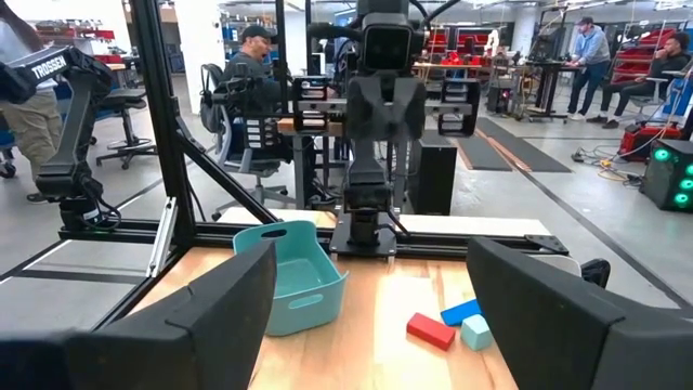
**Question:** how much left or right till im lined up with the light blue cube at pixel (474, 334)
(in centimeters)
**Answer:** 15.9 centimeters right

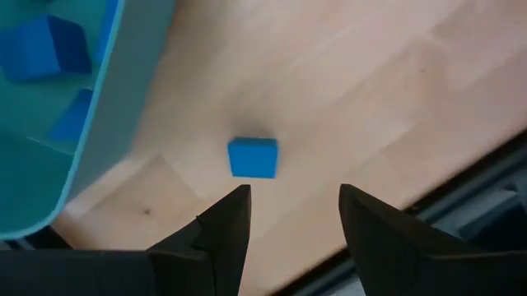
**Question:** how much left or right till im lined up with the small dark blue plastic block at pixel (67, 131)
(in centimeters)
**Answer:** 15.8 centimeters left

